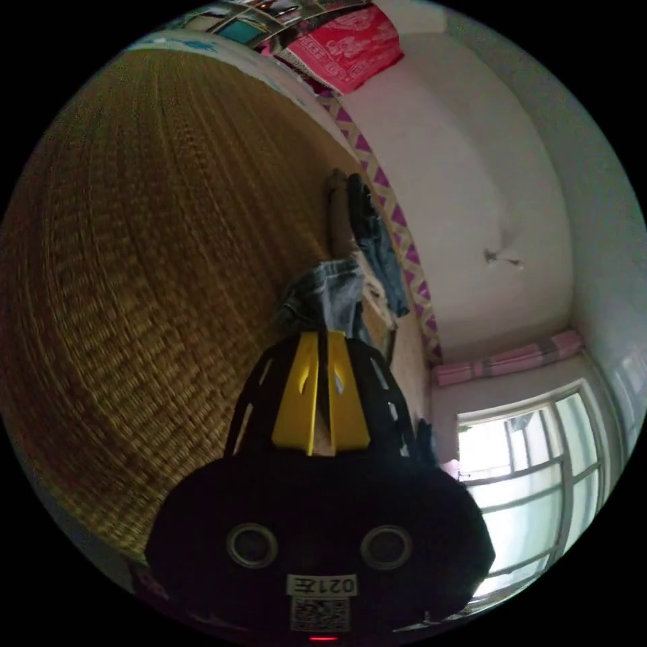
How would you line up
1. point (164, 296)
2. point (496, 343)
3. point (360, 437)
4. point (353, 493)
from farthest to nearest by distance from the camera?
point (496, 343) → point (164, 296) → point (360, 437) → point (353, 493)

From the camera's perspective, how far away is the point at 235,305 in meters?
0.159

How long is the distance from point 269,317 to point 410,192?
79.88 inches

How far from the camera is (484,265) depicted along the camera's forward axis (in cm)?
152.2

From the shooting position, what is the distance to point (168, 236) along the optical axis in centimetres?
10.9

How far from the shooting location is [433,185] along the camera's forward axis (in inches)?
52.52

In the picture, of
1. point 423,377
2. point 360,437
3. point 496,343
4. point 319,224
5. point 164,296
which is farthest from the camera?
point 496,343

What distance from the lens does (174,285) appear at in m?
0.113

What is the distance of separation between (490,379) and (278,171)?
2628mm

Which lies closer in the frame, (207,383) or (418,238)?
(207,383)

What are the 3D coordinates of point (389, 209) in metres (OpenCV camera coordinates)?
(0.627, -1.194, 1.613)

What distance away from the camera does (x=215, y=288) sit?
143mm

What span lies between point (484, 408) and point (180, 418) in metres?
2.438

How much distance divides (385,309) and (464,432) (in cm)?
208.4

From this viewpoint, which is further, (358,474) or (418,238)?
(418,238)

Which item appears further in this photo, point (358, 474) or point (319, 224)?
point (319, 224)

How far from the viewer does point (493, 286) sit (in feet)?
5.172

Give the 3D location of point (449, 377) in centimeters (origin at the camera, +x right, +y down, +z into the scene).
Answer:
(148.8, 57.5, 198.3)

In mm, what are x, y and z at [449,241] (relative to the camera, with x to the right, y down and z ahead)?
(1235, -889, 1570)

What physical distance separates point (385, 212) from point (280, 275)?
188.6cm

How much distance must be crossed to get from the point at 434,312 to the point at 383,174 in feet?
5.211

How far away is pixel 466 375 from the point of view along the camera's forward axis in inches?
73.87

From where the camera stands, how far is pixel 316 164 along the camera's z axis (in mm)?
416
